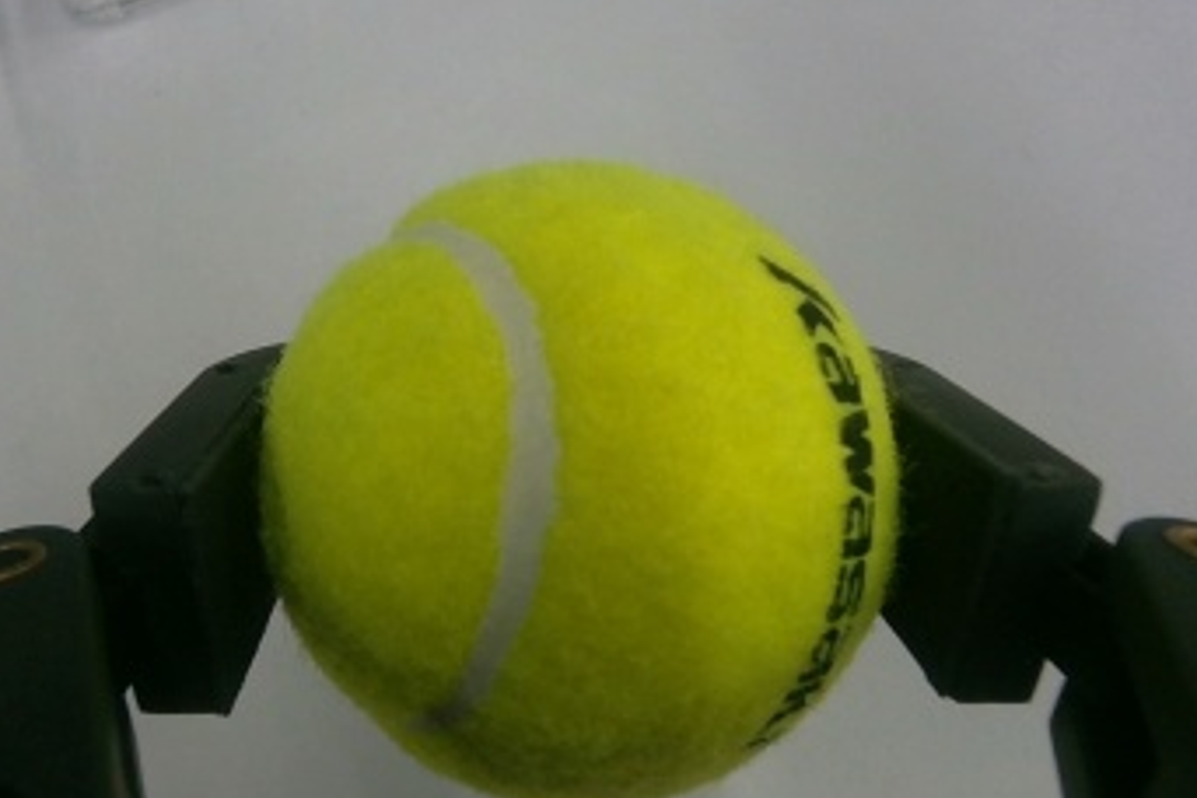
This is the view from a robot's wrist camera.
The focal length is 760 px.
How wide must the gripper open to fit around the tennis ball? 2.5 inches
